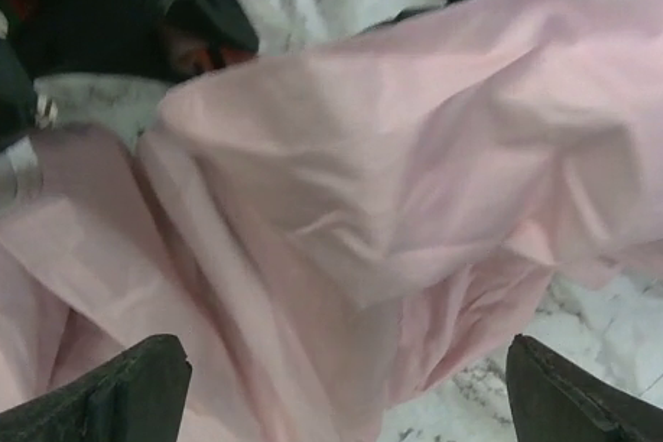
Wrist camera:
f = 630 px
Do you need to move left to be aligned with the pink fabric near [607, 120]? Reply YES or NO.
NO
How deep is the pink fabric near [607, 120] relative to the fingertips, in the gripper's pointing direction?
0.016 meters.
